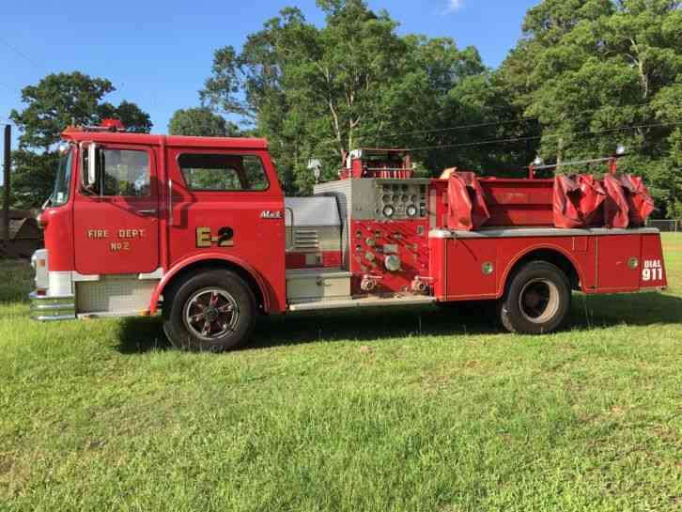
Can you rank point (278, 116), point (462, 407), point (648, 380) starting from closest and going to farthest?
point (462, 407)
point (648, 380)
point (278, 116)

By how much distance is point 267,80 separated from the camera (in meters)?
59.7

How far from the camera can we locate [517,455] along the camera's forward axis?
3582 mm

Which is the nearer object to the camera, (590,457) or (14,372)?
(590,457)

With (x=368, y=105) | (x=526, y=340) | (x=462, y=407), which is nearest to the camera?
(x=462, y=407)

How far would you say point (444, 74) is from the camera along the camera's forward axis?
47625 mm

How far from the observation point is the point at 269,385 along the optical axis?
4992 millimetres

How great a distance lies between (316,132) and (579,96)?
19103 mm

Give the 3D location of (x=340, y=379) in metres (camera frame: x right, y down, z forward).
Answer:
(0.00, 1.09, 5.14)

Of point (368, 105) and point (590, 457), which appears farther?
point (368, 105)

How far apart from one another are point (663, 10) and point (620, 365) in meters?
46.4

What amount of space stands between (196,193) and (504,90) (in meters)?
49.2

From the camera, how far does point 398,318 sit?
8.49 metres

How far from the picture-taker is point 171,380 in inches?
205

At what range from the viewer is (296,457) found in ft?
11.5

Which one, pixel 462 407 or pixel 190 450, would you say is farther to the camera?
pixel 462 407

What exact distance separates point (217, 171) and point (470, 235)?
3.05 meters

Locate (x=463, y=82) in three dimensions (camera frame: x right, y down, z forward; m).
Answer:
(9.55, -13.54, 45.31)

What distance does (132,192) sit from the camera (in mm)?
6090

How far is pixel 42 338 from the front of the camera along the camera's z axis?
6465 mm

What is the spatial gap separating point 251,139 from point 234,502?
181 inches

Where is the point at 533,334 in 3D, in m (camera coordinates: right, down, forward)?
(2.40, 0.98, 7.25)

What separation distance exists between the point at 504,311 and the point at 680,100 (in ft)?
128
